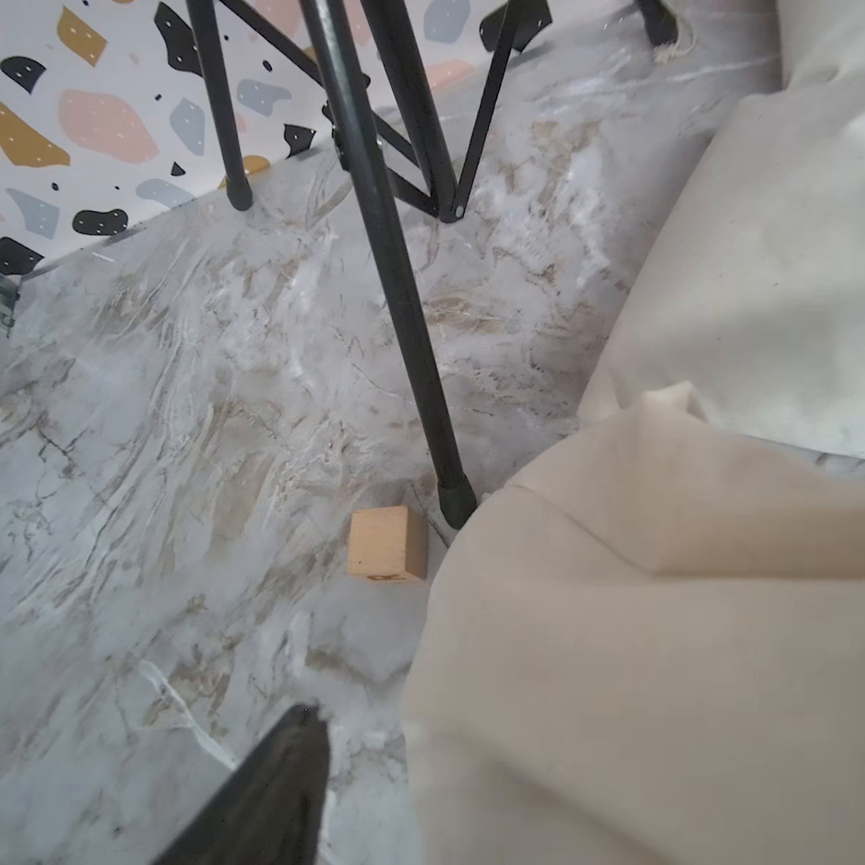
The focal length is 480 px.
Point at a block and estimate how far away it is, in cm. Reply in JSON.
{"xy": [385, 542], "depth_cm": 22.8}
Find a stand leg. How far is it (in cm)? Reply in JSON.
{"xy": [394, 262], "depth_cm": 17.2}
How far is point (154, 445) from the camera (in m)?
0.326
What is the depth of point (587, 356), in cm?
26.7
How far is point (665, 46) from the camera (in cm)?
32.6
